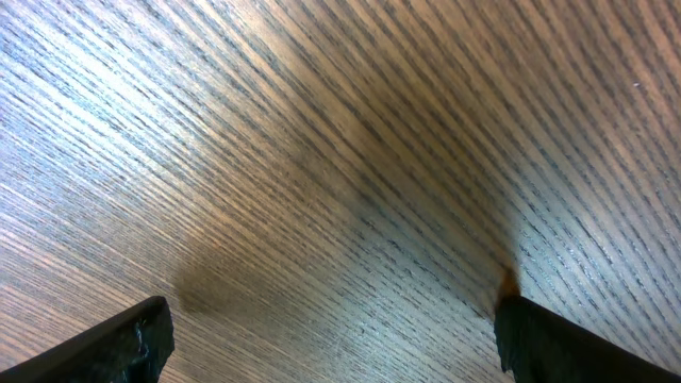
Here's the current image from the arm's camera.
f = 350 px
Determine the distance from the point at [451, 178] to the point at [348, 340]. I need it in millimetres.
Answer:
62 mm.
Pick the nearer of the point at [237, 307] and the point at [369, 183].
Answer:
The point at [369, 183].
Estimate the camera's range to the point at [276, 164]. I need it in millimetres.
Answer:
82 mm.
